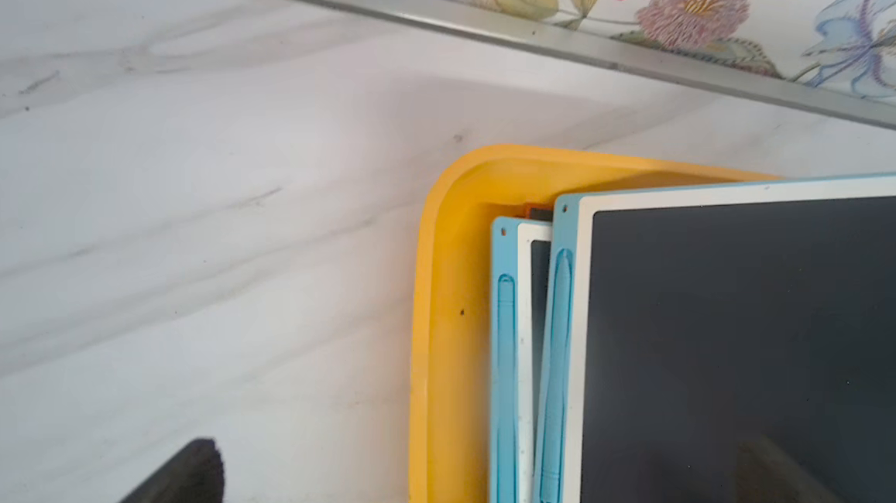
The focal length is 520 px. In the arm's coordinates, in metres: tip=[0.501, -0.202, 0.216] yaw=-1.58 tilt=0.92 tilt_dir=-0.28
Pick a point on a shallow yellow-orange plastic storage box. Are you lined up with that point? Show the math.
Shallow yellow-orange plastic storage box: at (506, 178)
Where the gripper would land if lowered straight down: (353, 436)
Error right in the image ≈ 0.067 m
Error up in the image ≈ 0.122 m
Image right, in the arm's axes = (cos(yaw), sin(yaw)) = (cos(-1.58), sin(-1.58)) = (-0.009, -1.000)
Image up, in the arm's axes = (-sin(yaw), cos(yaw)) = (1.000, -0.009)
Move = error right × image right + error up × image up = 0.067 × (-0.009, -1.000) + 0.122 × (1.000, -0.009) = (0.121, -0.068) m
Target = tip + move = (0.501, -0.202) + (0.121, -0.068) = (0.622, -0.270) m
Distance to move = √(0.121² + (-0.068)²) = 0.139 m
Lined up (within 0.02 m)? 0.139 ≥ 0.02, so no
